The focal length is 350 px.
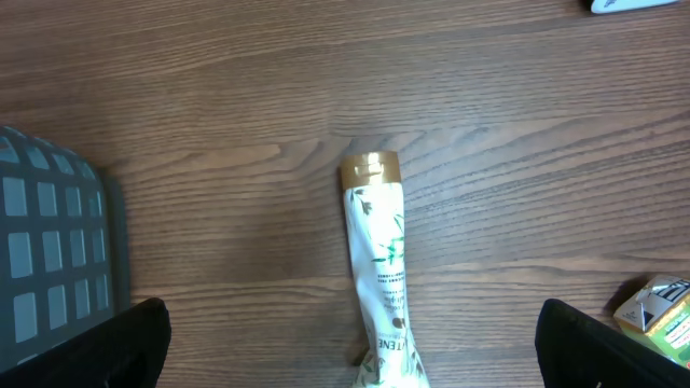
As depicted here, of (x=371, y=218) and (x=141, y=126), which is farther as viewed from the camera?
(x=141, y=126)

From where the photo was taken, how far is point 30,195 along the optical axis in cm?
21.6

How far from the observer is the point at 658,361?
0.06 m

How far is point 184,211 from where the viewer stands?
12.79 inches

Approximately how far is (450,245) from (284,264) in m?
0.15

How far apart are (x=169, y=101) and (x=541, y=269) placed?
1.222 ft

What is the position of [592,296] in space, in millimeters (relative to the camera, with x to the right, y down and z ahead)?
(210, 87, 296)

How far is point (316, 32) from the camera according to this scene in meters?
0.33

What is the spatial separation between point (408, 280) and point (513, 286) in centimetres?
9.1

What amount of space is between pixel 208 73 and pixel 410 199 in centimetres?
22.4

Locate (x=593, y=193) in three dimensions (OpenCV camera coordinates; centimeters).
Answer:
(21.4, -0.2, 30.1)

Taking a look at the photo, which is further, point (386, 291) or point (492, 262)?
point (492, 262)

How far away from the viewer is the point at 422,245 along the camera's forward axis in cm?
30.8

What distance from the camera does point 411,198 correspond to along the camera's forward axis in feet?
1.02

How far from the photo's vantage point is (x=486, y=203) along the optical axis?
0.31 meters

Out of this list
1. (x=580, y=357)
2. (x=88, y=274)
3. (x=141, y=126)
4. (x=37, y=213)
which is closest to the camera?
(x=580, y=357)

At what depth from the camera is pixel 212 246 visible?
321mm

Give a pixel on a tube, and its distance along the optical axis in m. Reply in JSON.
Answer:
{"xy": [376, 268], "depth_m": 0.262}
